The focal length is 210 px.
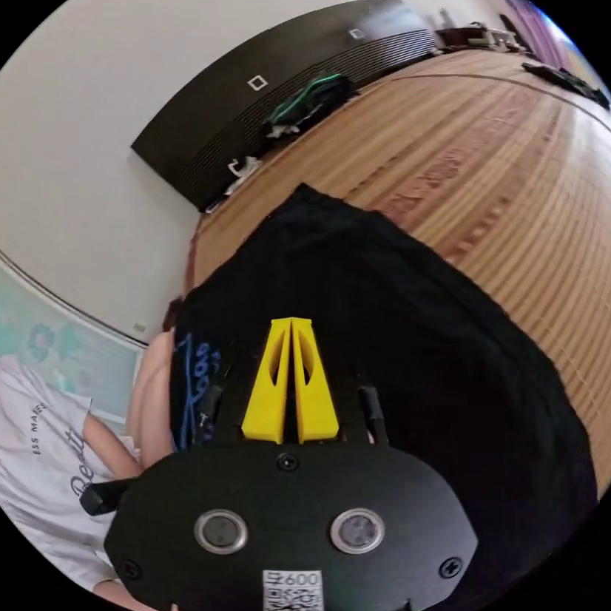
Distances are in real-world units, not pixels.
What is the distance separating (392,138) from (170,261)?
1.926 metres

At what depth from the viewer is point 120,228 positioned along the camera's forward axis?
1248 millimetres

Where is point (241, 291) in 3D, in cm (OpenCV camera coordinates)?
(-13.2, -3.0, 41.7)

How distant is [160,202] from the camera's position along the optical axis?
1265 millimetres

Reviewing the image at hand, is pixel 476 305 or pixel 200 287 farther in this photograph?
pixel 200 287

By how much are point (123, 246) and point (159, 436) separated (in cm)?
177.8

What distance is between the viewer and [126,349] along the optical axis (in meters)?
1.833

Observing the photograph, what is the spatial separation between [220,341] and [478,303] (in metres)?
0.402

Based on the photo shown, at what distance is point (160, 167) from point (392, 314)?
1.674 m

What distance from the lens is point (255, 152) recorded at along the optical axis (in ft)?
3.829

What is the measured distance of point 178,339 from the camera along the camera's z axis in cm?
48.6

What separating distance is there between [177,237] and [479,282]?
6.346 feet

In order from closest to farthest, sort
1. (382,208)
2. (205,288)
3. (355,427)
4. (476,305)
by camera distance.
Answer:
(355,427), (476,305), (382,208), (205,288)

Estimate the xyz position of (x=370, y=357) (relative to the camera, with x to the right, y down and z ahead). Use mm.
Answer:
(70, 56, 217)

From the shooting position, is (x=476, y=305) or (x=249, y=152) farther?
(x=249, y=152)

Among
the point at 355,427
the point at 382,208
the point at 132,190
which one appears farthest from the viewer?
the point at 132,190

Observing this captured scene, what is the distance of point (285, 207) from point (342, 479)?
519mm

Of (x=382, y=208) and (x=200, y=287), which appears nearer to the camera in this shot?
(x=382, y=208)

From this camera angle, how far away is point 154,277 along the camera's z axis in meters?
1.680

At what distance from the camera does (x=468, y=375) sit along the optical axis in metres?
0.152

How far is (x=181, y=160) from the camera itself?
1.056m

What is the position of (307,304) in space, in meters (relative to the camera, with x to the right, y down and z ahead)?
(0.003, -0.002, 0.300)

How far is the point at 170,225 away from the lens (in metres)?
1.420
